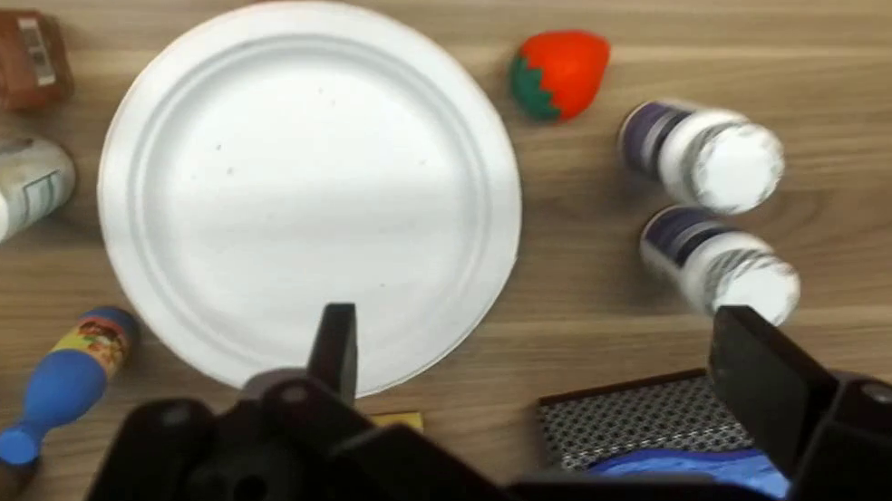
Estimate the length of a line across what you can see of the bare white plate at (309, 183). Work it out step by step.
Physical span ≈ 21.9 cm
Edges: (99, 182), (521, 209)
Span in the image = √((521 - 99)² + (209 - 182)²) = 423 px
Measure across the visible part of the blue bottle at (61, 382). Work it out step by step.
Physical span ≈ 3.2 cm
Edges: (39, 362), (90, 408)
Span in the image = √((90 - 39)² + (408 - 362)²) = 69 px
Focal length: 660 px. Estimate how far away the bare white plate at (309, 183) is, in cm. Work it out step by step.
Distance from the camera = focal length × physical span / span in the image = 660 × 21.9 / 423 = 34.2 cm
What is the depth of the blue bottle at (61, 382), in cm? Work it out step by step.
Distance from the camera = focal length × physical span / span in the image = 660 × 3.2 / 69 = 30.6 cm
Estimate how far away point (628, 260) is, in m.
0.39
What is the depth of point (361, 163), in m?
0.36
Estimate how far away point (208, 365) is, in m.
0.37
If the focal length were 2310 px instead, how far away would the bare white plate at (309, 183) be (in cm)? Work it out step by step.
Distance from the camera = focal length × physical span / span in the image = 2310 × 21.9 / 423 = 119.6 cm
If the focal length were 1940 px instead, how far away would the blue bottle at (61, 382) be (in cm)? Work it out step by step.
Distance from the camera = focal length × physical span / span in the image = 1940 × 3.2 / 69 = 90.0 cm
